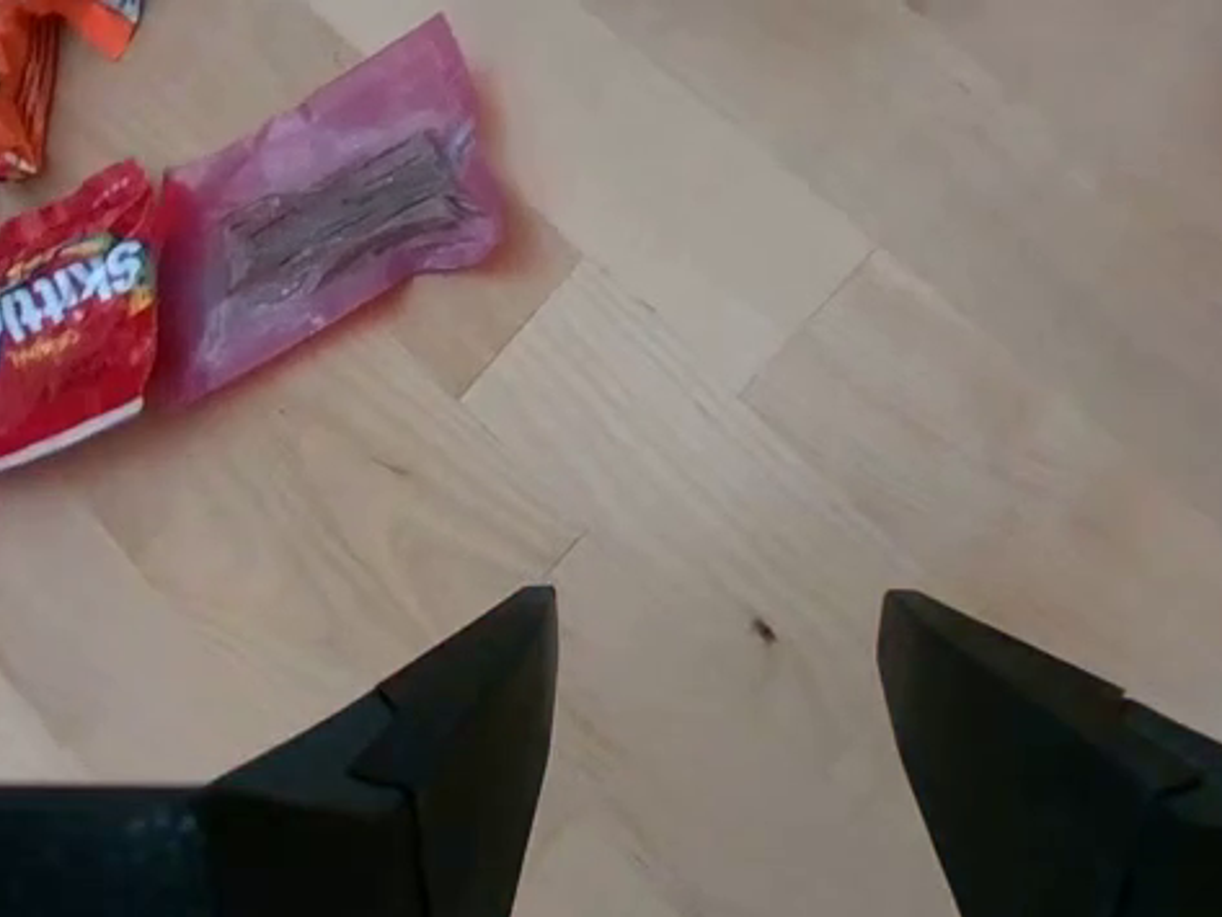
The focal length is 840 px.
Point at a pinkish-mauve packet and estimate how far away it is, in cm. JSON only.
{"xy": [344, 202], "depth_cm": 21.5}
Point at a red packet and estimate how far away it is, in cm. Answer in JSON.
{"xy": [29, 306], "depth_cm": 22.2}
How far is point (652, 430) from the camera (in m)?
0.197
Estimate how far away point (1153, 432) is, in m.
0.175
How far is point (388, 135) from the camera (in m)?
0.215
